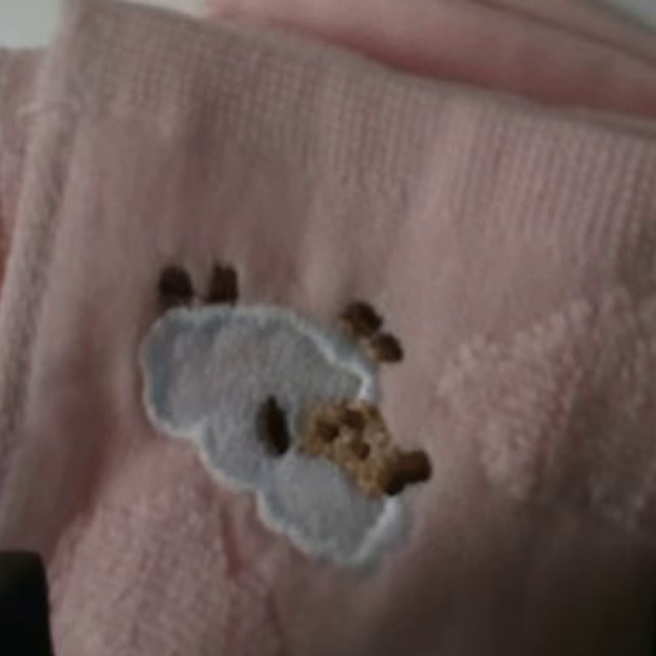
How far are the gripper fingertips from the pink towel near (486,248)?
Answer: Approximately 0.043 m.
